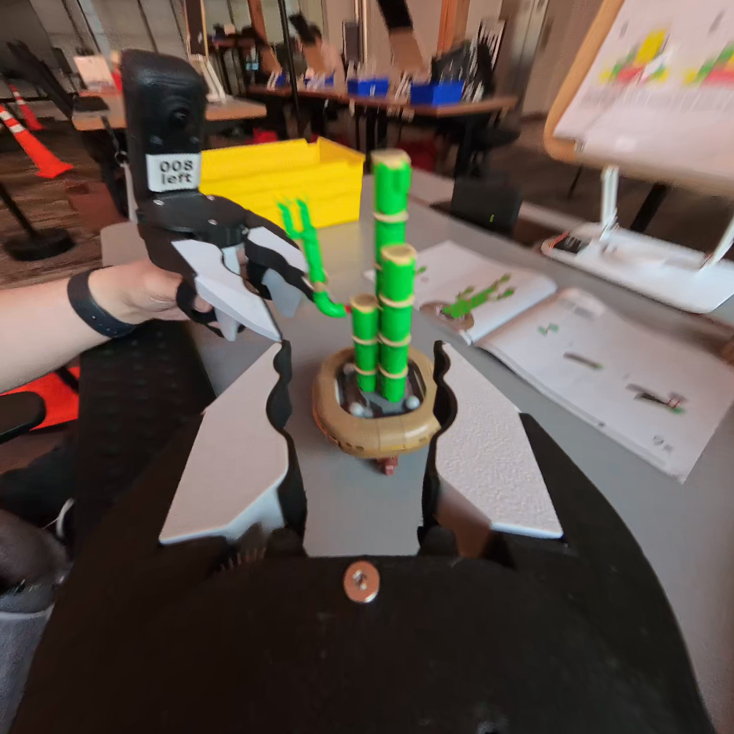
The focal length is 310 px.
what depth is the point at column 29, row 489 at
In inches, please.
13.0

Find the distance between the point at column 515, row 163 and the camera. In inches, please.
147.7

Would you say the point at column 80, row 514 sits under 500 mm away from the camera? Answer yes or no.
yes

